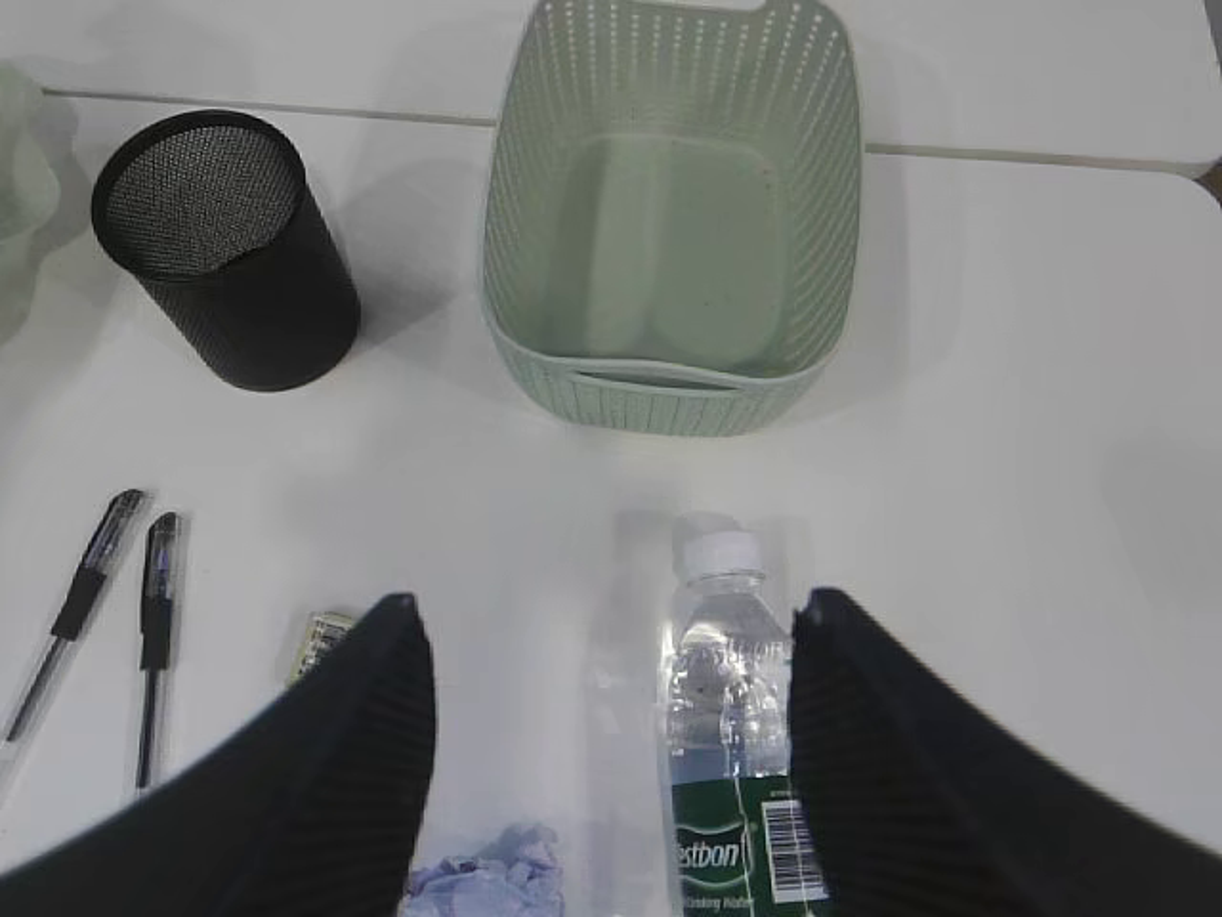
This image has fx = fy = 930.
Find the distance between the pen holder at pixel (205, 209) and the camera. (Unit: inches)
17.0 in
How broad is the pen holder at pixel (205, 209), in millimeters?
77 mm
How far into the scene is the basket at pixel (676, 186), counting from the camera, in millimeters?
500 mm
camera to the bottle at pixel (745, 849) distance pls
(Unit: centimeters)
32.2 cm
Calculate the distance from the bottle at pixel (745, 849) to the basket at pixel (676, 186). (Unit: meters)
0.325 m
